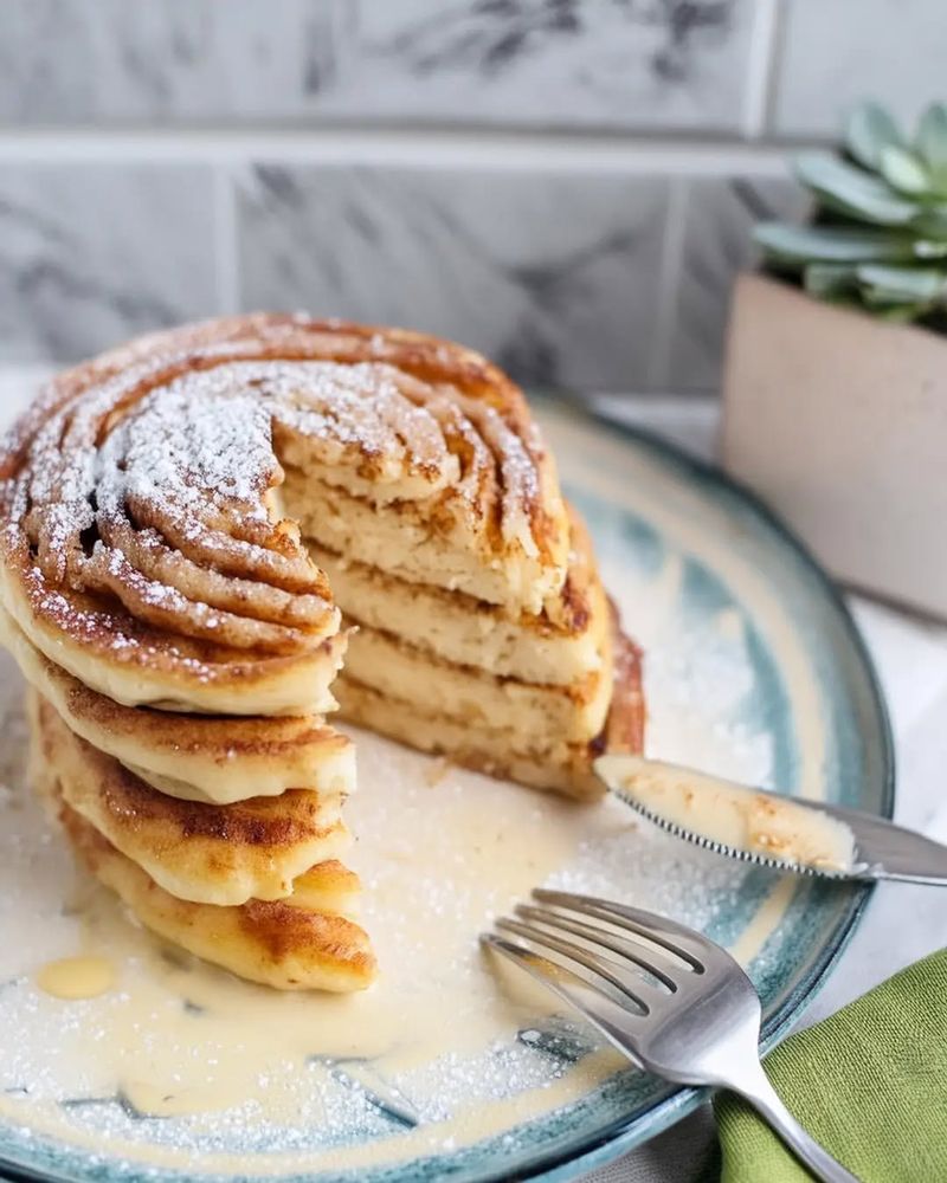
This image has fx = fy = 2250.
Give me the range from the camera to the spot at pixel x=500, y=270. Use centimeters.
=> about 67.1 centimetres
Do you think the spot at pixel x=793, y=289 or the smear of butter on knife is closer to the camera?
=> the smear of butter on knife
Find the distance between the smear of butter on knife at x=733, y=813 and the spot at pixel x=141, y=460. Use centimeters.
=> about 15.7 centimetres
